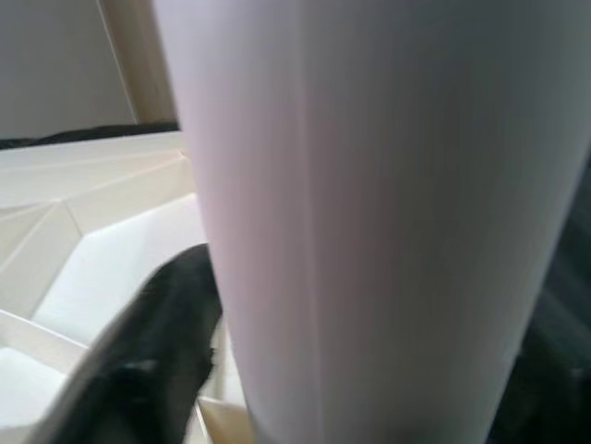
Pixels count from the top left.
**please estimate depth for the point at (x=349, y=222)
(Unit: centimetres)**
5.1 centimetres

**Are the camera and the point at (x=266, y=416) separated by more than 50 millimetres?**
Yes

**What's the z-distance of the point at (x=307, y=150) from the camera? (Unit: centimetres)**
4.9 centimetres

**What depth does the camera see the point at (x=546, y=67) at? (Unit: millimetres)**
46 millimetres

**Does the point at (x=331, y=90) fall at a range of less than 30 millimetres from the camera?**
No

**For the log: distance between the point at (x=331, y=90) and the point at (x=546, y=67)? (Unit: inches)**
1.0 inches

